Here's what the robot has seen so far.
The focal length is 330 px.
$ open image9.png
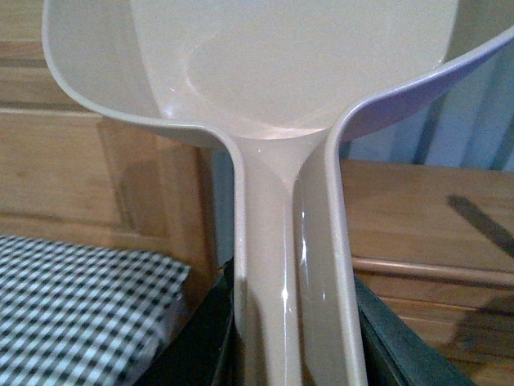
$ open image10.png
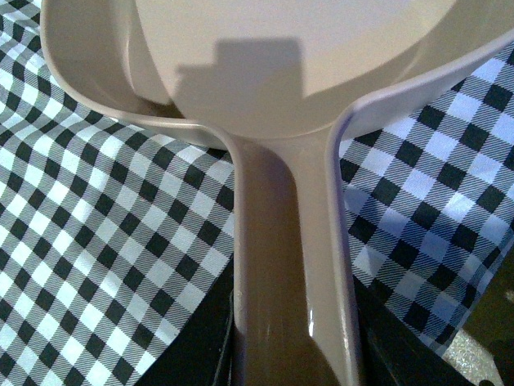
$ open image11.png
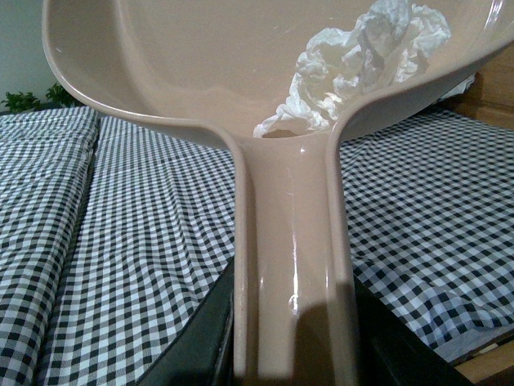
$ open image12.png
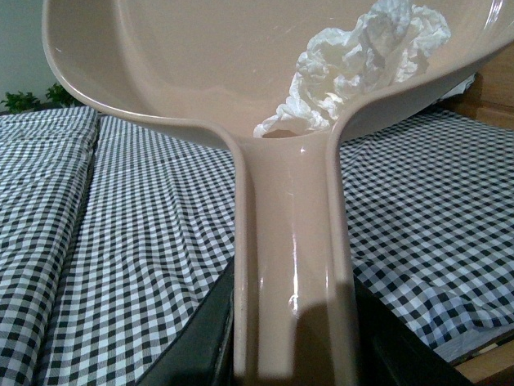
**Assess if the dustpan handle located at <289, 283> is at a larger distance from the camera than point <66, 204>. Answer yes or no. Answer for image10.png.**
no

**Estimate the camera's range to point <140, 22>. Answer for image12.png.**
20.1 centimetres

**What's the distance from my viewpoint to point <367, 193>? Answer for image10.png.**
15.0 centimetres

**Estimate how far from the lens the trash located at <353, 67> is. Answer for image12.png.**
13.2 centimetres

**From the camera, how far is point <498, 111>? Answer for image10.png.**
14.5 centimetres

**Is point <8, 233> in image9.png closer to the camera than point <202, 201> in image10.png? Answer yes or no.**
no

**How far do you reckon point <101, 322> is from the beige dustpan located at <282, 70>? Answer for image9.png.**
38.2 centimetres

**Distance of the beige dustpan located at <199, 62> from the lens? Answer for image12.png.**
19.0 centimetres

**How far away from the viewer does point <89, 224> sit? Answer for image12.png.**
69.3 centimetres

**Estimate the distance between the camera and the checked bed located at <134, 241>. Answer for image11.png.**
61.1 centimetres

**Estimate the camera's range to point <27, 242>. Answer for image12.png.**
52.7 centimetres

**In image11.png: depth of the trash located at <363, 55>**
13.0 centimetres

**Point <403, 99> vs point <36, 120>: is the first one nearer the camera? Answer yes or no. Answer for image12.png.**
yes

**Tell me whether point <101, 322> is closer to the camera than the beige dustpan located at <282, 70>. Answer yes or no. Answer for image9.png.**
no

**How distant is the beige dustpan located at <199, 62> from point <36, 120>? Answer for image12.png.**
143.9 centimetres

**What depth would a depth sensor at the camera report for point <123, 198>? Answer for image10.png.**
17.7 centimetres

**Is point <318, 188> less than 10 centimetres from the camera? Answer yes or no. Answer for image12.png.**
yes

